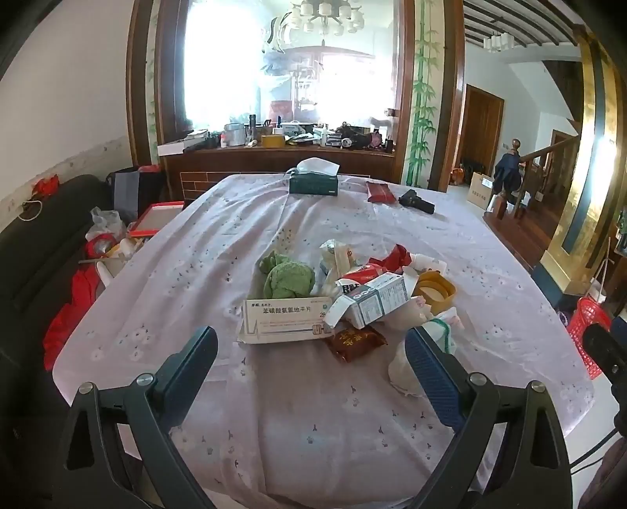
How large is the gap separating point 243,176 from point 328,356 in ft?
2.509

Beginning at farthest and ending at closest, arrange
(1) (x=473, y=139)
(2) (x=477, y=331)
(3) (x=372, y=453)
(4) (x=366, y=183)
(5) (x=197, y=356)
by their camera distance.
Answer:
(1) (x=473, y=139) > (4) (x=366, y=183) > (2) (x=477, y=331) > (3) (x=372, y=453) > (5) (x=197, y=356)

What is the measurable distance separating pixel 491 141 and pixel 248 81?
492.3 centimetres

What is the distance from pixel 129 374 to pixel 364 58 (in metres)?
1.458

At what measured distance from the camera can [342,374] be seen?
9.63 inches

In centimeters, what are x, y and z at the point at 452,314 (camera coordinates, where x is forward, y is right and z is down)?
(26.7, 18.0, 7.0)

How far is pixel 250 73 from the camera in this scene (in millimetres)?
989

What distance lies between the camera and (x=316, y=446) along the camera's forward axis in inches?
6.86

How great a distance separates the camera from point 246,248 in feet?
1.482

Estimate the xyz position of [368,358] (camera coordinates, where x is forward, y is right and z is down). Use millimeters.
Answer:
(264, 66, 116)

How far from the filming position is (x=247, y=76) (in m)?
1.001

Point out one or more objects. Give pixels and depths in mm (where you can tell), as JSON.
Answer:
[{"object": "torn grey carton", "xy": [372, 304], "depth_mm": 265}, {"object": "yellow lid", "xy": [435, 292]}, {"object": "brown sachet", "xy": [355, 340], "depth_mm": 255}, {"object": "red mesh basket", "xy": [578, 322]}, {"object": "red packet", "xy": [380, 192], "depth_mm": 710}, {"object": "white medicine box", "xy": [284, 318], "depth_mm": 273}]

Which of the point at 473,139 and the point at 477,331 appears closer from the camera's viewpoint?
the point at 477,331

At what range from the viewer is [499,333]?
10.97 inches

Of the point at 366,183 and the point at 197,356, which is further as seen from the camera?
the point at 366,183

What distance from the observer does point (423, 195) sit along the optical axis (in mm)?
771

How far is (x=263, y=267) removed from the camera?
37.9 centimetres

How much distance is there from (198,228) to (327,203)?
0.347 metres
